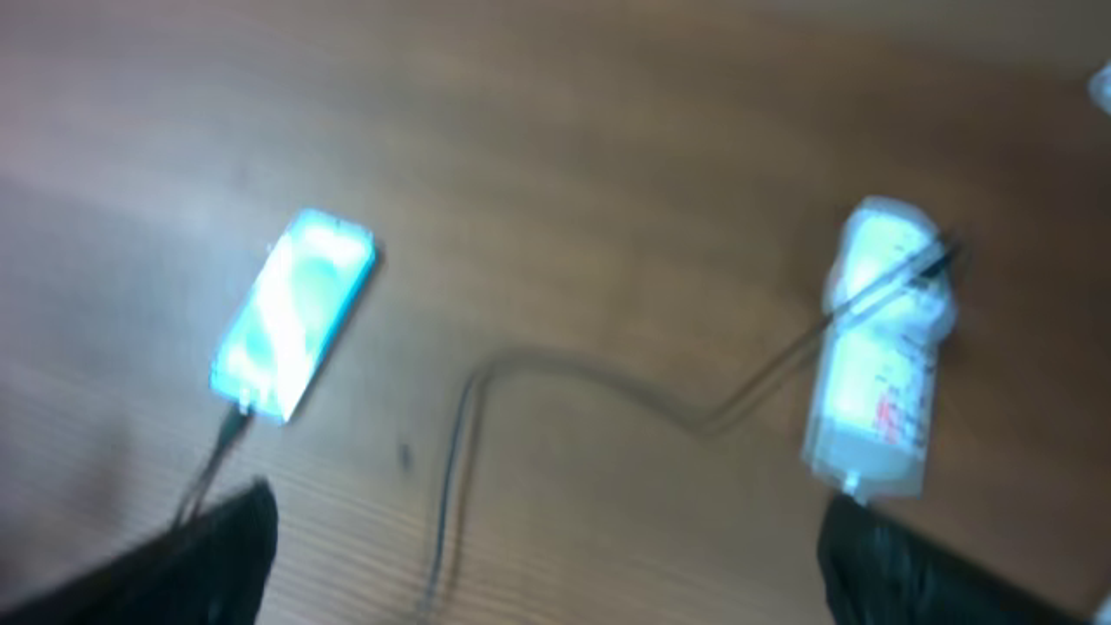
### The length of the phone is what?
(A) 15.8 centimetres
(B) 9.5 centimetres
(A)

